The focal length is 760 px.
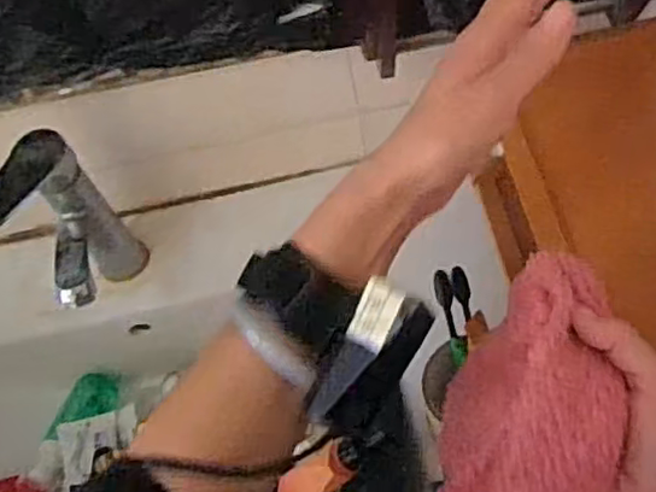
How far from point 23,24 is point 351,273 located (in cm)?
37.4

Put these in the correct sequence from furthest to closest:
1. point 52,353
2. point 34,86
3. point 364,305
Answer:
point 52,353
point 34,86
point 364,305

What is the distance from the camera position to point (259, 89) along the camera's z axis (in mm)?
781

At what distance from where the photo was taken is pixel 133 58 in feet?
2.106

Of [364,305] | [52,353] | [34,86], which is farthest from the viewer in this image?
[52,353]

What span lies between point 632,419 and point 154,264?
559mm

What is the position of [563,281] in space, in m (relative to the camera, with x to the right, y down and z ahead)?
(0.115, 0.017, 0.356)

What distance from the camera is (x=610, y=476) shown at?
0.336m

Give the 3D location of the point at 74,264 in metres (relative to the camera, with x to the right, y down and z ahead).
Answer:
(-0.209, 0.017, 0.678)

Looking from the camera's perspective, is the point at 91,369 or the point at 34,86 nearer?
the point at 34,86

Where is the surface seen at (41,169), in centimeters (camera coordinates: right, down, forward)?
(-22.1, -5.9, 64.0)

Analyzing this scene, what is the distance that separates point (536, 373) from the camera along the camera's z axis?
13.61 inches

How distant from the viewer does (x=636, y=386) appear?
344 mm

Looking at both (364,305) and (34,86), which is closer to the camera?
(364,305)

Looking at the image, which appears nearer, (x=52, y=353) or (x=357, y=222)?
(x=357, y=222)

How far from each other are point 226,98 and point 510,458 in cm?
53.6

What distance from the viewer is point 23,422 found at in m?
0.780

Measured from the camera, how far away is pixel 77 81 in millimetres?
650

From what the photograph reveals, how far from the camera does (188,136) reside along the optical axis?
788 mm

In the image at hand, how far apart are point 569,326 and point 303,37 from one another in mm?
376

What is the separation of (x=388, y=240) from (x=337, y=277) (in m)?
0.031

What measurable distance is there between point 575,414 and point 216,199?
530 mm

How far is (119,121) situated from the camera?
2.544 ft
